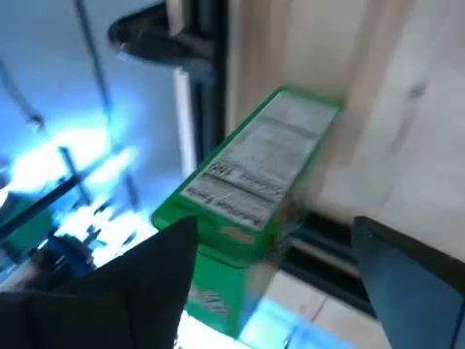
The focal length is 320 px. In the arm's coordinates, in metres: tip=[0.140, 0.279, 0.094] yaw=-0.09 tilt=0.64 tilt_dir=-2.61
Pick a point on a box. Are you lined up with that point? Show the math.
Box: at (241, 193)
Where the gripper would land, going straight down: (364, 108)
Offset right in the picture ≈ -0.026 m
Offset up in the picture ≈ -0.005 m
Picture right, in the arm's axes = (cos(yaw), sin(yaw)) = (cos(-0.09), sin(-0.09)) = (0.996, -0.090)
Picture up, in the arm's axes = (-sin(yaw), cos(yaw)) = (0.090, 0.996)
Move = offset right · picture right + offset up · picture up = -0.026 · (0.996, -0.090) + (-0.005) · (0.090, 0.996) = (-0.026, -0.003) m
New position = tip + move = (0.140, 0.279) + (-0.026, -0.003) = (0.114, 0.276) m
Distance to move = √((-0.026)² + (-0.003)²) = 0.026 m
Lined up (within 0.02 m)? 0.026 ≥ 0.02, so no
